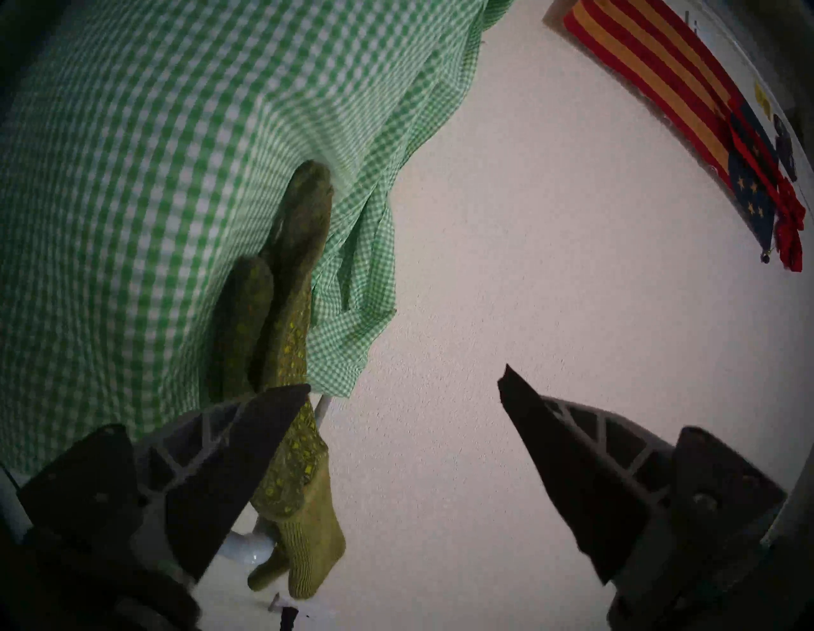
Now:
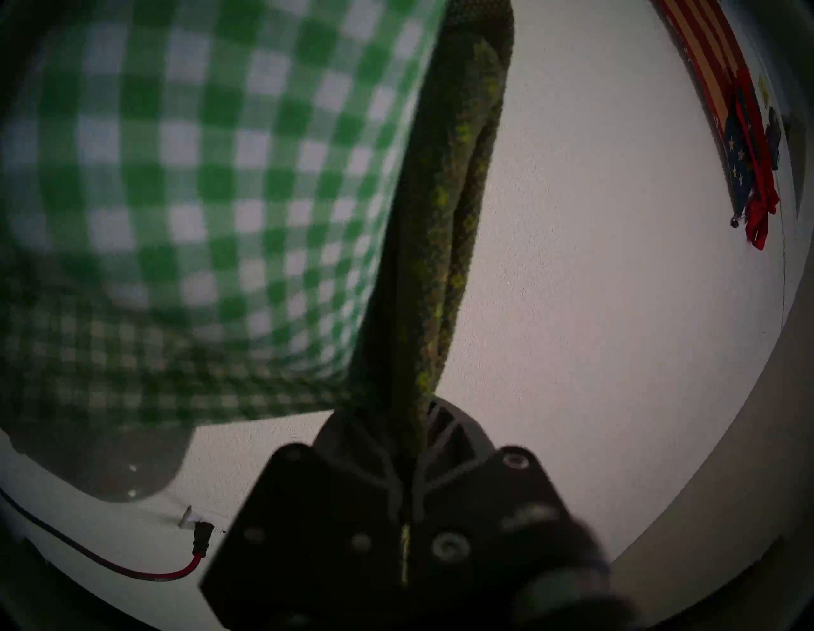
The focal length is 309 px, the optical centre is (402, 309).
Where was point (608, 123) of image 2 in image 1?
[595, 225]
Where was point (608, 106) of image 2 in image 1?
[591, 211]
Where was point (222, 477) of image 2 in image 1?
hidden
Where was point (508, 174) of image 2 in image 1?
[508, 297]
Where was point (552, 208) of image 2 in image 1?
[557, 313]
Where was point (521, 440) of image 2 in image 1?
hidden
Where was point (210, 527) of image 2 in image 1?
[295, 611]
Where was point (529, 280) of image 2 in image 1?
[552, 378]
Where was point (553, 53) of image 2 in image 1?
[527, 188]
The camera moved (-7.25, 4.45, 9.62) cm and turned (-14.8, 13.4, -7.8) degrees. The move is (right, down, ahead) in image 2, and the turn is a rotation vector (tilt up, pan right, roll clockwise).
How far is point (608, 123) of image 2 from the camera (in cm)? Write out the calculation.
Same point in image 1: (595, 225)
Lens distortion: too large to triangulate
Depth: about 38.8 cm
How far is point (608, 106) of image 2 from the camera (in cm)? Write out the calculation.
Same point in image 1: (591, 211)
Lens distortion: too large to triangulate
Depth: about 37.8 cm
